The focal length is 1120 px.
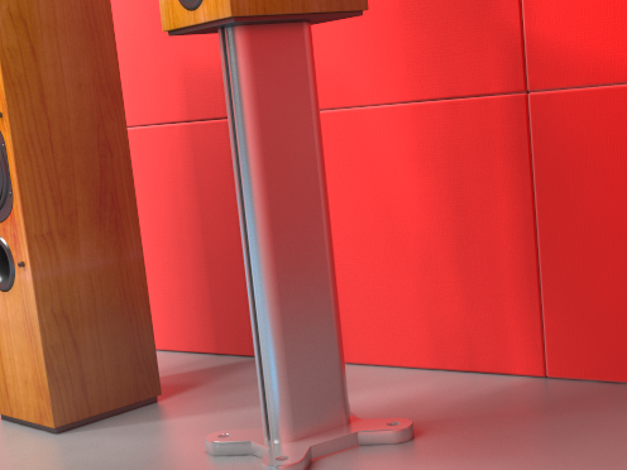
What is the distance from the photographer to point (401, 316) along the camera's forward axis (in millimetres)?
2123

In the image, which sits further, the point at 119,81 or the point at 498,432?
the point at 119,81

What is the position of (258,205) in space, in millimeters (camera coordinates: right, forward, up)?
(-79, 1629, 42)

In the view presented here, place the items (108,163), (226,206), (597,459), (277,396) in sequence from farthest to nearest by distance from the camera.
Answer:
(226,206) → (108,163) → (277,396) → (597,459)

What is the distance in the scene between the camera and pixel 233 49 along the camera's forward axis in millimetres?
1603

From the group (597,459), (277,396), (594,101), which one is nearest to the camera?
(597,459)

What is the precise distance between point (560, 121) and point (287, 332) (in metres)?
0.60

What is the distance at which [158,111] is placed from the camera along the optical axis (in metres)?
2.40

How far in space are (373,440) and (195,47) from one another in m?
0.99

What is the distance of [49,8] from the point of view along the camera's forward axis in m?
1.91

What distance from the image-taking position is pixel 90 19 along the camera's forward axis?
1.96m

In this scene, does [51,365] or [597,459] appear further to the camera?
[51,365]

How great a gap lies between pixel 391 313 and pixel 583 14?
26.0 inches

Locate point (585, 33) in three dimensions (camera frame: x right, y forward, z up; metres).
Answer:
(0.44, 1.83, 0.33)

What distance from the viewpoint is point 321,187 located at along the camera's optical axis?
5.52 ft

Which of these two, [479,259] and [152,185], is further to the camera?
[152,185]

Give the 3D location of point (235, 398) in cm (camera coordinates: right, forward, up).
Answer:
(-14, 204, -30)

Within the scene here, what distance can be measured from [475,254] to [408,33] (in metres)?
0.41

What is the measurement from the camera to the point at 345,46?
2.10m

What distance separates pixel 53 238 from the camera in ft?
6.29

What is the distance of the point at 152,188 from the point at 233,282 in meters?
0.28

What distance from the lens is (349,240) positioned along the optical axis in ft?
7.10

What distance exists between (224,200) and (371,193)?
14.4 inches
